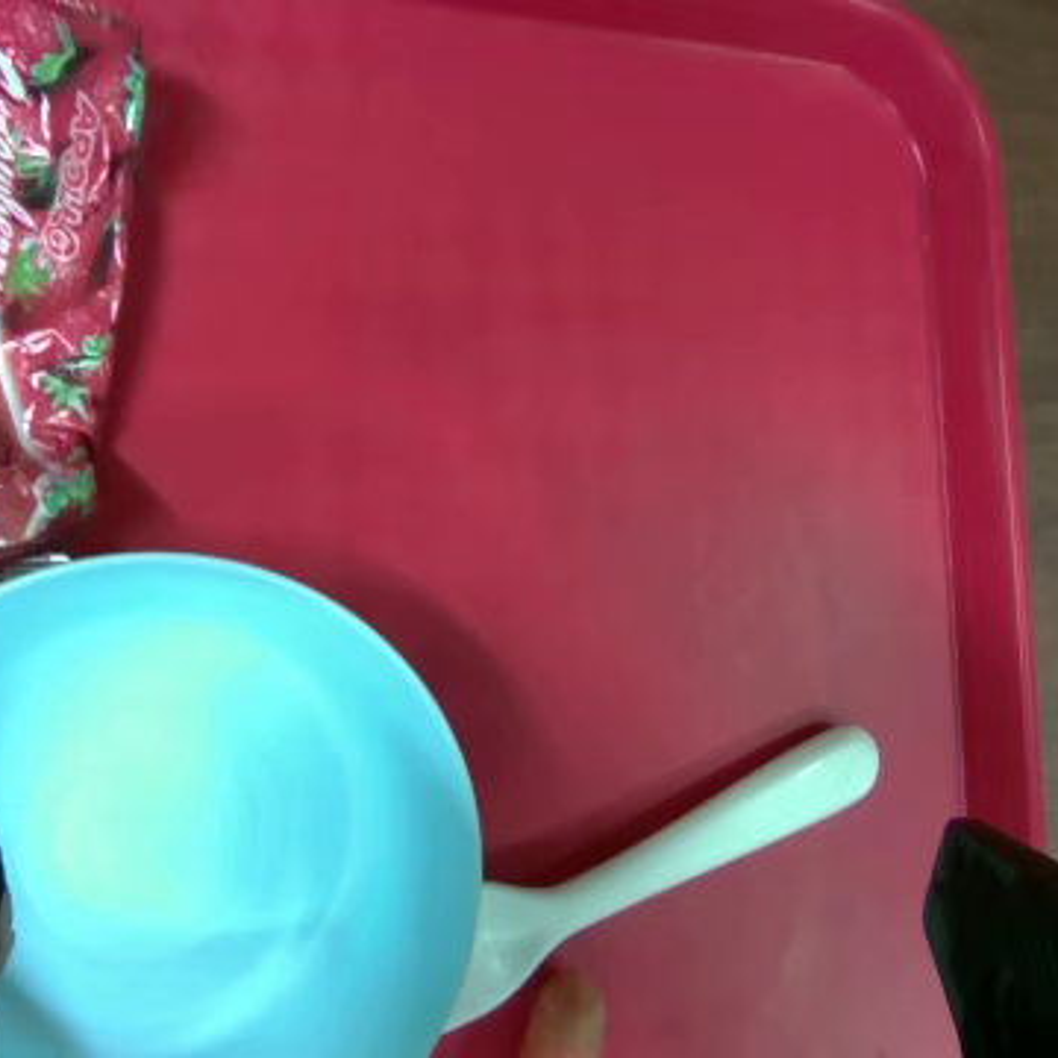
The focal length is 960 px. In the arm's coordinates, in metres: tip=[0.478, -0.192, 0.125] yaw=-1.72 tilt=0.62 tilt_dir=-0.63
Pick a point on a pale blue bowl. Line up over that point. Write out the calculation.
Pale blue bowl: pixel (189, 736)
Going straight down, the gripper lands at: (294, 722)
Gap right in the image ~ -0.023 m
Gap up in the image ~ -0.002 m
Image right, in the arm's axes = (cos(yaw), sin(yaw)) = (cos(-1.72), sin(-1.72)) = (-0.149, -0.989)
Image up, in the arm's axes = (-sin(yaw), cos(yaw)) = (0.989, -0.149)
Move = gap right * image right + gap up * image up = -0.023 * (-0.149, -0.989) + (-0.002) * (0.989, -0.149) = (0.001, 0.023) m
Target = tip + move = (0.478, -0.192) + (0.001, 0.023) = (0.479, -0.169) m
Length of the move = sqrt(0.001**2 + 0.023**2) = 0.023 m
Already lined up (within 0.02 m)? 0.023 >= 0.02, so no
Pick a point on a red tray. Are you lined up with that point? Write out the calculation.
Red tray: pixel (568, 380)
Going straight down, the gripper lands at: (294, 722)
Gap right in the image ~ 0.068 m
Gap up in the image ~ 0.085 m
Image right, in the arm's axes = (cos(yaw), sin(yaw)) = (cos(-1.72), sin(-1.72)) = (-0.149, -0.989)
Image up, in the arm's axes = (-sin(yaw), cos(yaw)) = (0.989, -0.149)
Move = gap right * image right + gap up * image up = 0.068 * (-0.149, -0.989) + 0.085 * (0.989, -0.149) = (0.074, -0.080) m
Target = tip + move = (0.478, -0.192) + (0.074, -0.080) = (0.552, -0.272) m
Length of the move = sqrt(0.074**2 + (-0.080)**2) = 0.109 m
Lined up (within 0.02 m)? 0.109 >= 0.02, so no
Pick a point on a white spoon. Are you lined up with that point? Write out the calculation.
White spoon: pixel (809, 783)
Going straight down, the gripper lands at: (294, 722)
Gap right in the image ~ 0.134 m
Gap up in the image ~ -0.019 m
Image right, in the arm's axes = (cos(yaw), sin(yaw)) = (cos(-1.72), sin(-1.72)) = (-0.149, -0.989)
Image up, in the arm's axes = (-sin(yaw), cos(yaw)) = (0.989, -0.149)
Move = gap right * image right + gap up * image up = 0.134 * (-0.149, -0.989) + (-0.019) * (0.989, -0.149) = (-0.039, -0.130) m
Target = tip + move = (0.478, -0.192) + (-0.039, -0.130) = (0.439, -0.322) m
Length of the move = sqrt((-0.039)**2 + (-0.130)**2) = 0.136 m
Lined up (within 0.02 m)? 0.136 >= 0.02, so no
